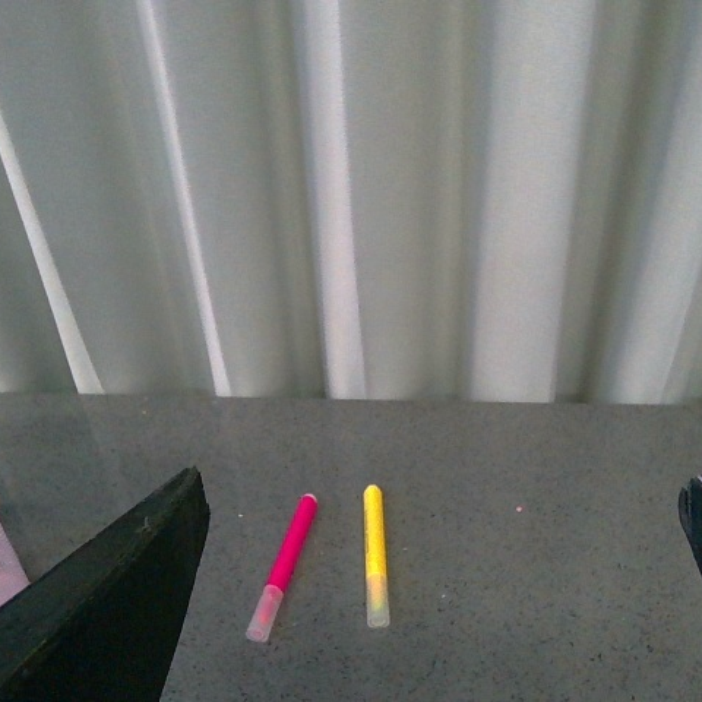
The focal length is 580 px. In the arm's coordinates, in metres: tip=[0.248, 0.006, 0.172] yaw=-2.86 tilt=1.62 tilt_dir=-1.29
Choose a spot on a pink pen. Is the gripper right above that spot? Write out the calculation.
Pink pen: pixel (259, 629)
Spot straight below the gripper: below the image
Gap right in the image ≈ -0.104 m
Gap up in the image ≈ 0.190 m
Image right, in the arm's axes = (cos(yaw), sin(yaw)) = (cos(-2.86), sin(-2.86)) = (-0.961, -0.278)
Image up, in the arm's axes = (-sin(yaw), cos(yaw)) = (0.278, -0.961)
Move = gap right × image right + gap up × image up = -0.104 × (-0.961, -0.278) + 0.190 × (0.278, -0.961) = (0.153, -0.154) m
New position = tip + move = (0.248, 0.006) + (0.153, -0.154) = (0.401, -0.148) m
Length of the move = √(0.153² + (-0.154)²) = 0.217 m
Lined up (within 0.02 m)? 0.217 ≥ 0.02, so no
